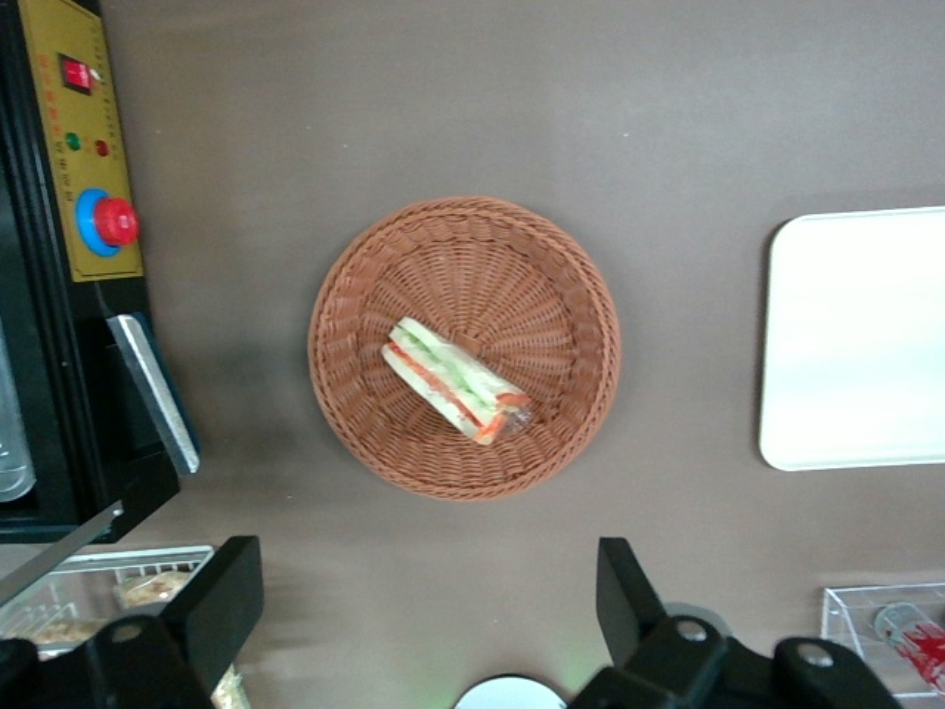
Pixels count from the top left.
<question>Width of the round reddish-brown basket at (502, 265) please.</question>
<answer>295 millimetres</answer>
<question>How far away does the red button at (104, 222) sit from the point where this was shot?</question>
<answer>489 millimetres</answer>
<question>Length of the straight line joining the sandwich at (454, 381) and the cream tray at (864, 338)?</question>
<answer>423 millimetres</answer>
